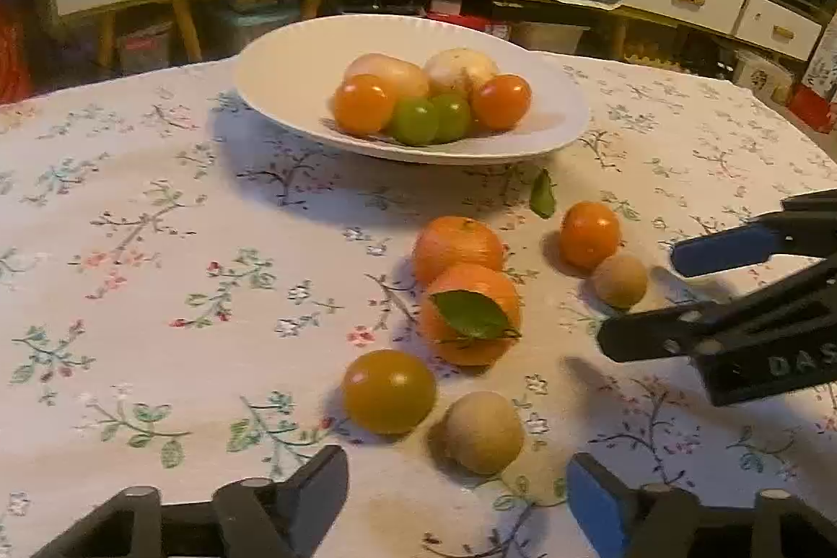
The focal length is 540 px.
[request] If someone meant to list the loose green leaf and the yellow-green tomato at pixel (389, 391) from left to right but mistakenly went right to left, which would they name first, the loose green leaf or the yellow-green tomato at pixel (389, 391)? Format: JSON
[reply] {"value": "the loose green leaf"}
[request] If the two objects were slid sideways until they lined up along the camera's line of sight, which would be blocked from view, the yellow-green tomato at pixel (389, 391) or the loose green leaf? Format: JSON
[reply] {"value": "the loose green leaf"}
[request] Is this statement false or true: the loose green leaf is not to the left of the yellow-green tomato at pixel (389, 391)? Format: JSON
[reply] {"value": "true"}
[request] A horizontal line sweeps down the photo from the top edge. Which of the loose green leaf or the yellow-green tomato at pixel (389, 391) does it touch first? Format: JSON
[reply] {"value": "the loose green leaf"}
